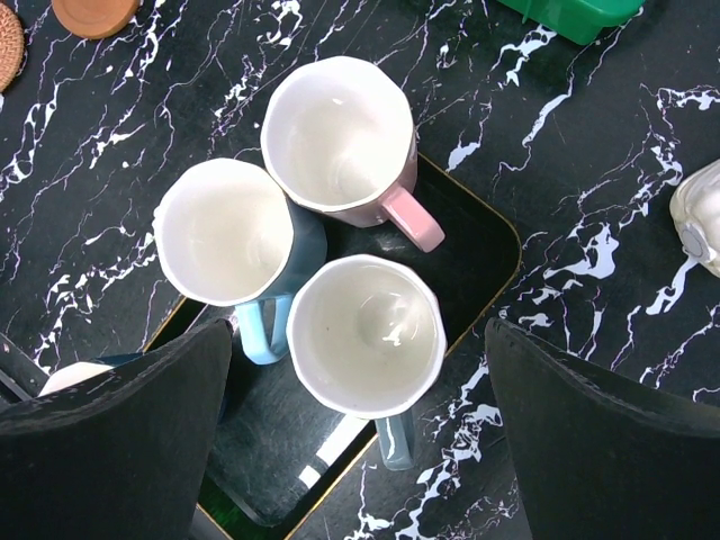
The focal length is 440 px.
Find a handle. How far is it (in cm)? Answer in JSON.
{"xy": [403, 208], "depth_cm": 23.7}
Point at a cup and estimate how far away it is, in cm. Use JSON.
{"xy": [339, 128], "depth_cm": 29.0}
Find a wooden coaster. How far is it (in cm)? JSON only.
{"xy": [93, 19], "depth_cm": 39.1}
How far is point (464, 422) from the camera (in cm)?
32.8
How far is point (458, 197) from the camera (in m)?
0.325
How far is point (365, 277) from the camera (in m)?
0.272
